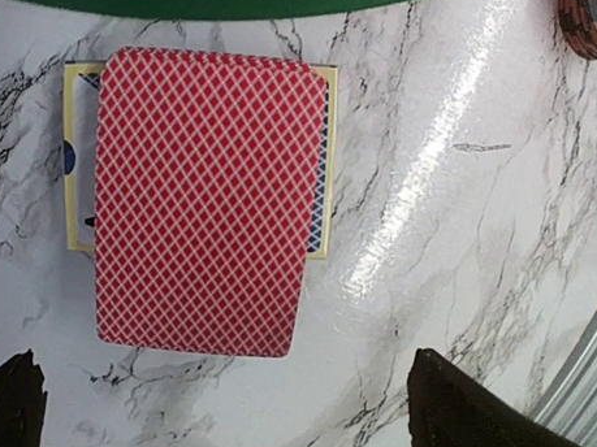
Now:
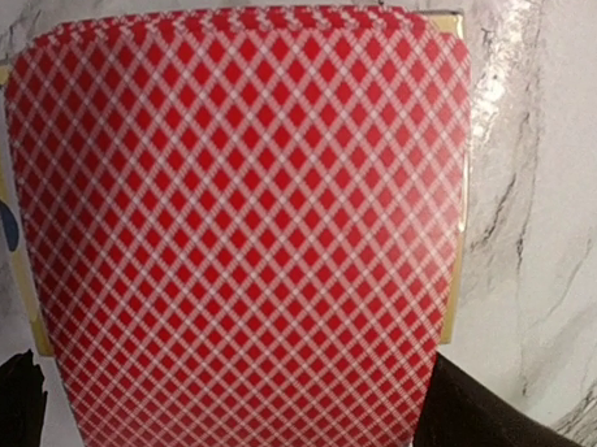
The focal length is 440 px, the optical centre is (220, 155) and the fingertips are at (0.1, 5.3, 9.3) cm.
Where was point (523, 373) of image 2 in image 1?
[393, 316]
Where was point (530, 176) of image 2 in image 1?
[388, 170]
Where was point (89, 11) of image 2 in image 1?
[131, 40]
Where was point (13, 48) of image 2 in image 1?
[78, 55]
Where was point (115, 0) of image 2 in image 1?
[147, 37]
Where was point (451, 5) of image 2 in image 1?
[341, 62]
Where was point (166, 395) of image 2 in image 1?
[150, 278]
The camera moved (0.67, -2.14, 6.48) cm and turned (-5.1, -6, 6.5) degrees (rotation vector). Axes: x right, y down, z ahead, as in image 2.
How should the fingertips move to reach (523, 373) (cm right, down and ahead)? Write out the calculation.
In image 1: (393, 316)
Lens distortion: too large to triangulate
Depth by eye ≈ 9.7 cm
Right of the camera ≈ 9.0 cm
Down from the camera ≈ 6.4 cm
Offset = (right, down, depth) − fingertips = (9.0, 6.4, 9.7) − (0.1, 5.3, 9.3) = (8.9, 1.1, 0.4) cm
Is that point where the fingertips would close? no
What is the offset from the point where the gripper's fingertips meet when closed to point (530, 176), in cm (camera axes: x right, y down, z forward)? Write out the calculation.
In image 1: (388, 170)
Lens distortion: too large to triangulate
Depth by eye ≈ 8.6 cm
Right of the camera ≈ 7.3 cm
Down from the camera ≈ 0.5 cm
Offset = (right, down, depth) − fingertips = (7.3, 0.5, 8.6) − (0.1, 5.3, 9.3) = (7.2, -4.8, -0.7) cm
Is that point where the fingertips would close? no
